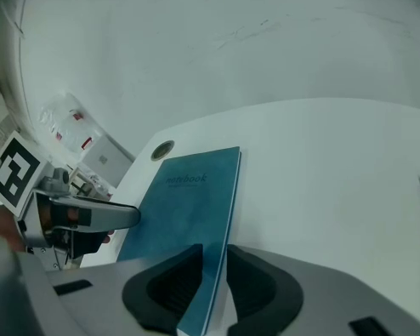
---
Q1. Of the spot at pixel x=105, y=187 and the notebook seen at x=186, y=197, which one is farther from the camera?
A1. the spot at pixel x=105, y=187

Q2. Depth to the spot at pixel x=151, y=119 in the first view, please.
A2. The spot at pixel x=151, y=119 in the first view sits about 0.649 meters away.

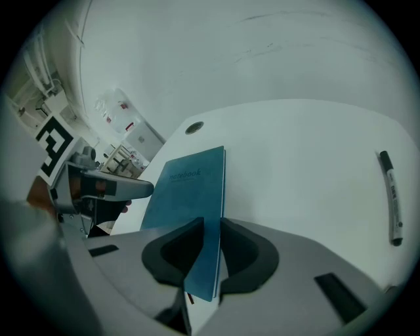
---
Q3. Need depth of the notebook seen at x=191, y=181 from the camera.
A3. Somewhere near 0.152 meters.

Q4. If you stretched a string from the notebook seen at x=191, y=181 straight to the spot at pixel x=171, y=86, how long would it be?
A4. Roughly 0.686 meters in a straight line.

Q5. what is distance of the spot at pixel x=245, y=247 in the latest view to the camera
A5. The depth is 0.062 meters.

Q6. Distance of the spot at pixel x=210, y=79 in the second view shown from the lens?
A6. 0.405 meters from the camera.

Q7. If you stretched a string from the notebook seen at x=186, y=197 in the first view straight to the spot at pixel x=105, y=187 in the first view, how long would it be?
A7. It's about 1.294 meters.

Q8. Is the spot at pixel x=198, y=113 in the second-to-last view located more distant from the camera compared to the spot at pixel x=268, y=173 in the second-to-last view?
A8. Yes.

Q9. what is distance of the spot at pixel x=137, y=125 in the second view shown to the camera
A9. Close to 0.846 meters.

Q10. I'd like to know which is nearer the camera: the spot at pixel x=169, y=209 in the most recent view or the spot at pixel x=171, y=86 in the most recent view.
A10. Closer: the spot at pixel x=169, y=209 in the most recent view

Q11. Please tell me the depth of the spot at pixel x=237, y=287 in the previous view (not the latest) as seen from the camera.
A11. About 0.071 meters from the camera.

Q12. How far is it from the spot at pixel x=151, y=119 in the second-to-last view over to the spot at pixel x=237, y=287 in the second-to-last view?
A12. Around 0.755 meters.

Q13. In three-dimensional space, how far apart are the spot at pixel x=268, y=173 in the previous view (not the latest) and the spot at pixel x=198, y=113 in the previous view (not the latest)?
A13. The distance is about 0.484 meters.

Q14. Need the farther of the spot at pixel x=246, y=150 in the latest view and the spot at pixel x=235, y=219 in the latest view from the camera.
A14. The spot at pixel x=246, y=150 in the latest view lies farther out.

